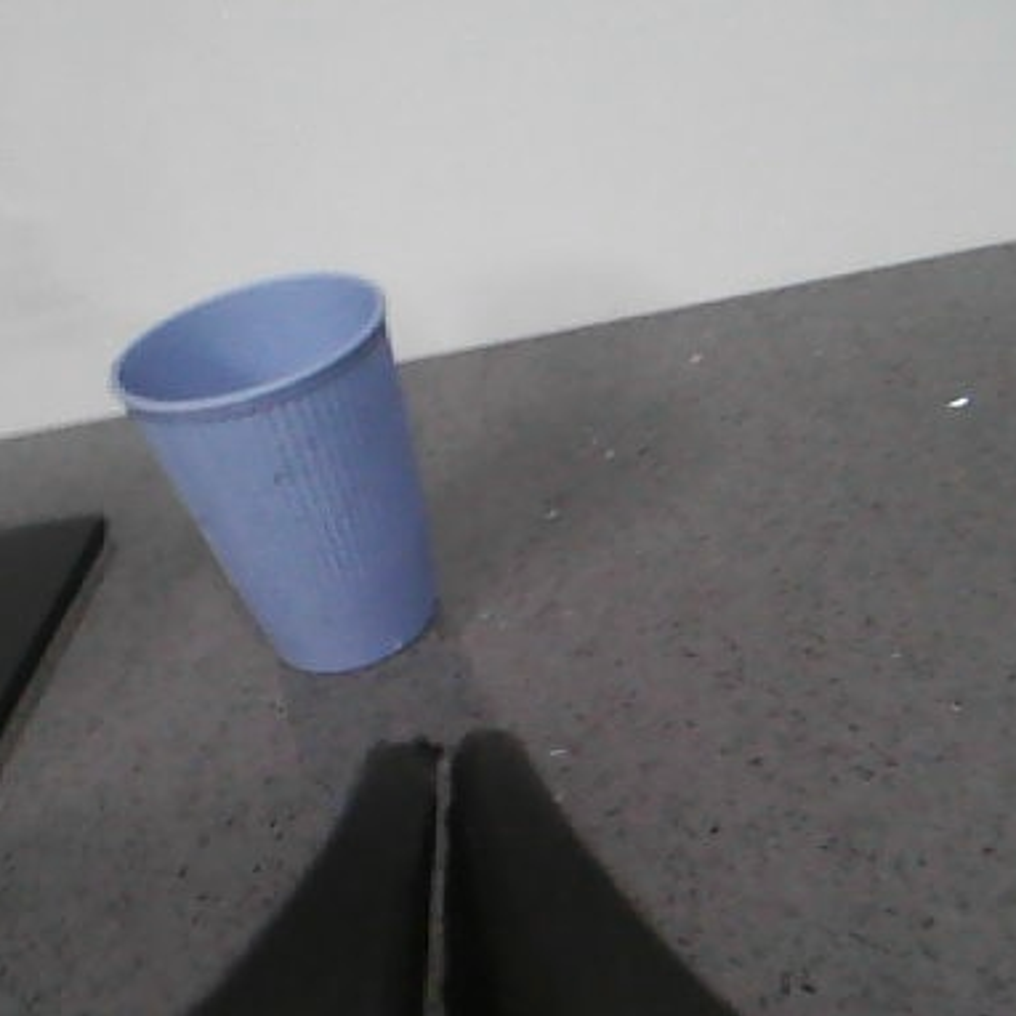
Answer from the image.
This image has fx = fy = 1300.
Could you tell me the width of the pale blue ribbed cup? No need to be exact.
0.07 metres
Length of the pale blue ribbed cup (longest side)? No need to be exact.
0.12 metres
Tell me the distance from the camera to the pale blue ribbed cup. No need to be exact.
0.34 metres
